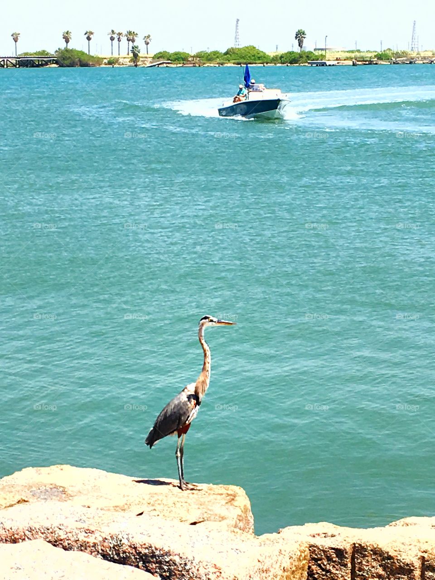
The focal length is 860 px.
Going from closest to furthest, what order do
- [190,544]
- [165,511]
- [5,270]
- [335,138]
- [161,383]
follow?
[190,544] → [165,511] → [161,383] → [5,270] → [335,138]

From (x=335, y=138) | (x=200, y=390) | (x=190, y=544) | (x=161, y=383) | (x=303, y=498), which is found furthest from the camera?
(x=335, y=138)

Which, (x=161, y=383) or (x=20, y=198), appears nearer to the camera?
(x=161, y=383)

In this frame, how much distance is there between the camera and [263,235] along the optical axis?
3241 centimetres

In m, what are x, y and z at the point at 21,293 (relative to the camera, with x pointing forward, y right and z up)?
(25.53, -5.78, -0.11)

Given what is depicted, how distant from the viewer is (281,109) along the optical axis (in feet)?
226

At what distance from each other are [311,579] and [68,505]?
241 centimetres

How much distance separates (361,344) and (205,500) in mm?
11904

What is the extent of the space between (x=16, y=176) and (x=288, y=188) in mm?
14925

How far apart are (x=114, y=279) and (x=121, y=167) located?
23244 mm

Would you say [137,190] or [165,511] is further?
[137,190]

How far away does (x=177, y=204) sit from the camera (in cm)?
3809

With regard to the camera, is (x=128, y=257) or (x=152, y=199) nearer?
(x=128, y=257)

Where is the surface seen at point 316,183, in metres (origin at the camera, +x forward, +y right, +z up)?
(43.50, 4.96, 5.35)

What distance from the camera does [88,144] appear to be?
58.7m

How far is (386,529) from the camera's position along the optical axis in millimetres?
8797

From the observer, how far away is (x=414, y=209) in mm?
36500

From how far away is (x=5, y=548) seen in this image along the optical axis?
719 cm

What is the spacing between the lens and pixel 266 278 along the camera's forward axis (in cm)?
2684

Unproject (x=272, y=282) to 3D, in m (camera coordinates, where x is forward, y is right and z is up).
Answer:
(26.36, 1.68, 0.21)

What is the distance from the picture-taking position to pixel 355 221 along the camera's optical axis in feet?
113

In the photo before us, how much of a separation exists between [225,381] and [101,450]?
144 inches

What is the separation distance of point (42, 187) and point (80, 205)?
18.1 ft
